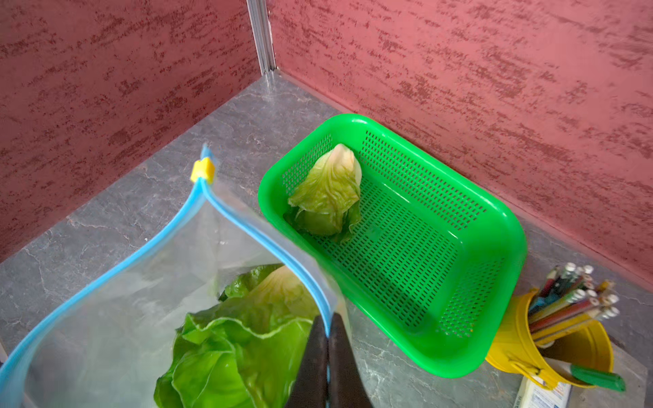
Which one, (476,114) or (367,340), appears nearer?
(367,340)

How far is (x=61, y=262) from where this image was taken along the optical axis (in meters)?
0.398

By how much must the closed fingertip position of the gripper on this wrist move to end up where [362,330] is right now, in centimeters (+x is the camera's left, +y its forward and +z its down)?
(-6.4, 26.9, 14.4)

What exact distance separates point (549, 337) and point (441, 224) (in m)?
0.206

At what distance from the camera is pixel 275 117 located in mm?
576

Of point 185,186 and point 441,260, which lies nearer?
point 441,260

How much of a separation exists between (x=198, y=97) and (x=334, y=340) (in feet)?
2.166

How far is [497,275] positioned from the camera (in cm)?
32.3

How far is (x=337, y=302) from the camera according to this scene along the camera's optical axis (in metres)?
0.096

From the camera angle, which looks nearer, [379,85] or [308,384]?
[308,384]

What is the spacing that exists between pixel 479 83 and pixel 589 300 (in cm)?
32.1

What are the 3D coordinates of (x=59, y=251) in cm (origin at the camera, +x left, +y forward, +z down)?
(46.9, 40.7, 8.6)

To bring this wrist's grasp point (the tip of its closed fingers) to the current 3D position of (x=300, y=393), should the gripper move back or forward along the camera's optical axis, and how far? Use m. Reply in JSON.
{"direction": "back", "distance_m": 0.035}

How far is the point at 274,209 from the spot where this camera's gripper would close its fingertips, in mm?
293

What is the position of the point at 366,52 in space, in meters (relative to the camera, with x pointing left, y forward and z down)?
(-0.094, 0.481, -0.288)

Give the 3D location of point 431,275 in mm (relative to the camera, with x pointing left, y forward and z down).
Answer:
(-191, 401, 124)

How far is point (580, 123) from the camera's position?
13.28 inches

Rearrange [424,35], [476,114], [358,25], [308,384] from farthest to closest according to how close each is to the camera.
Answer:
[358,25] → [476,114] → [424,35] → [308,384]

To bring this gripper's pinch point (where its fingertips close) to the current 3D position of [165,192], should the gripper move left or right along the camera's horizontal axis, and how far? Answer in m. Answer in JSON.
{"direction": "left", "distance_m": 0.322}

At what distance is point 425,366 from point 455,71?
1.390 feet

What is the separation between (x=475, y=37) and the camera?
1.144 ft

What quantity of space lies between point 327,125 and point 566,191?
446 mm

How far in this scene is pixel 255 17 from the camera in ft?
1.891

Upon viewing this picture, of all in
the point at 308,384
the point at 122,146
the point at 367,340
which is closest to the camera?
the point at 308,384

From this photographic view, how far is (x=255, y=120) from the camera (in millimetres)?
567

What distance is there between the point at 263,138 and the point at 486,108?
45.2cm

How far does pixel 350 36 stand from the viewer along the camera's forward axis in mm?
480
